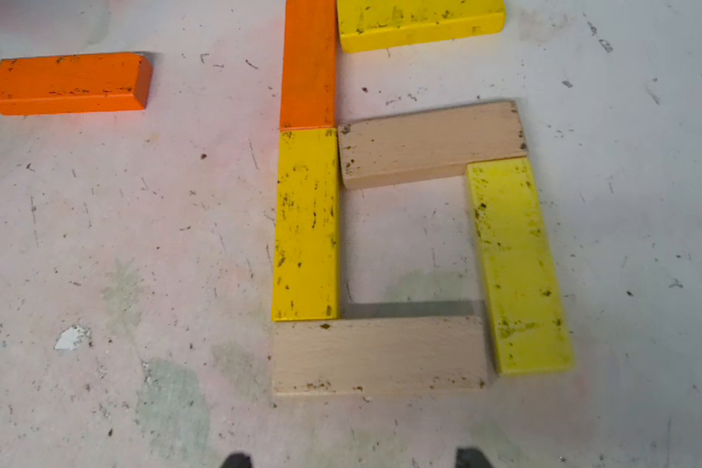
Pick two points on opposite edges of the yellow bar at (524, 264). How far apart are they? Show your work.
Real size ≈ 3.1 cm
Edges: (482, 274), (552, 259)
Apparent size = √((552 − 482)² + (274 − 259)²) = 72 px
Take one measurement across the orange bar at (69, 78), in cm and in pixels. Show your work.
Real size ≈ 3.2 cm
Edges: (69, 55), (71, 112)
Apparent size = √((71 − 69)² + (112 − 55)²) = 57 px
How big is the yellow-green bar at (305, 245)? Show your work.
Real size ≈ 8.8 cm
Edges: (305, 319), (306, 129)
Apparent size = √((306 − 305)² + (319 − 129)²) = 190 px
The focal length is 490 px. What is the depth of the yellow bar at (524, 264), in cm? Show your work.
Distance from the camera = focal length × real size ÷ apparent size = 490 × 3.1 ÷ 72 = 21.1 cm
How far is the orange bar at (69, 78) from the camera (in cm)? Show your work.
Distance from the camera = focal length × real size ÷ apparent size = 490 × 3.2 ÷ 57 = 27.5 cm
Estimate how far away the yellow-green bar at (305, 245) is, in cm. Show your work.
Distance from the camera = focal length × real size ÷ apparent size = 490 × 8.8 ÷ 190 = 22.7 cm
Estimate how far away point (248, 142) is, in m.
0.270
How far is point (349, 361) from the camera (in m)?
0.208
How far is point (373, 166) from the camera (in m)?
0.240
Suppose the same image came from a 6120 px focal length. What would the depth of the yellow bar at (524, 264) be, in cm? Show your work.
Distance from the camera = focal length × real size ÷ apparent size = 6120 × 3.1 ÷ 72 = 263.5 cm
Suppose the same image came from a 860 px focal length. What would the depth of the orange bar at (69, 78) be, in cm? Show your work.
Distance from the camera = focal length × real size ÷ apparent size = 860 × 3.2 ÷ 57 = 48.3 cm
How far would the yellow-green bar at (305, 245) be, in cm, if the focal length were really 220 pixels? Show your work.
Distance from the camera = focal length × real size ÷ apparent size = 220 × 8.8 ÷ 190 = 10.2 cm
